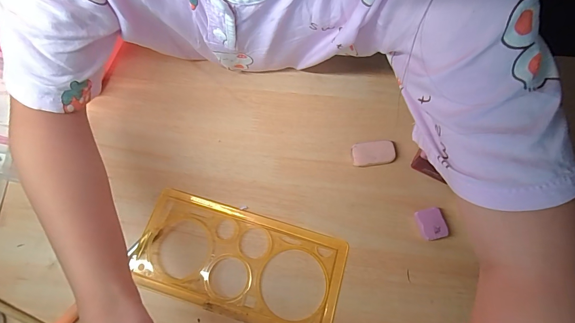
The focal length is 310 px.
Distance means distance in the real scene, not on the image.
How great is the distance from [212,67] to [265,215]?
210mm

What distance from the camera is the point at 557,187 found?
0.480 feet

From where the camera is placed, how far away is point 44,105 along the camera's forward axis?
23.6cm

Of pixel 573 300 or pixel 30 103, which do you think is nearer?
pixel 573 300

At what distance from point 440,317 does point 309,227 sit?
0.485 ft

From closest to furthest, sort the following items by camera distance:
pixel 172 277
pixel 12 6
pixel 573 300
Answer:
pixel 573 300 → pixel 12 6 → pixel 172 277

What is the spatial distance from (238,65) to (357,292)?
0.273 metres

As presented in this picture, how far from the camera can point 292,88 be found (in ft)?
1.261

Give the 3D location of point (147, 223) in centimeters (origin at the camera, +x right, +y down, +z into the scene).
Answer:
(-14.7, 6.5, 32.1)

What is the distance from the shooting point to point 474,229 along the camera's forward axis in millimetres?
173

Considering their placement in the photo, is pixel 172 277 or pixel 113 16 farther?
pixel 172 277

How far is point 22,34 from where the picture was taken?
205 millimetres

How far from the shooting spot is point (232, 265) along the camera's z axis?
31.0 cm

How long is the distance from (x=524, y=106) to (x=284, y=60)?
22.3 centimetres

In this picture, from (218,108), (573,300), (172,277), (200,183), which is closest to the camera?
(573,300)

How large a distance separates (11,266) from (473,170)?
43.3 cm

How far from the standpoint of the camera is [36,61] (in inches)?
8.45

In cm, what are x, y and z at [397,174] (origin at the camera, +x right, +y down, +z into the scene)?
(12.0, 1.4, 33.6)

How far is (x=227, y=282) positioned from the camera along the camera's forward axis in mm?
304

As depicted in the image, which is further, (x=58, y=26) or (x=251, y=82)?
(x=251, y=82)

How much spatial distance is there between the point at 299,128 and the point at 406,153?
0.124 metres

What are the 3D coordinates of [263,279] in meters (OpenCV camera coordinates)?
(-0.024, 0.117, 0.304)

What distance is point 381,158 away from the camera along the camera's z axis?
1.094ft
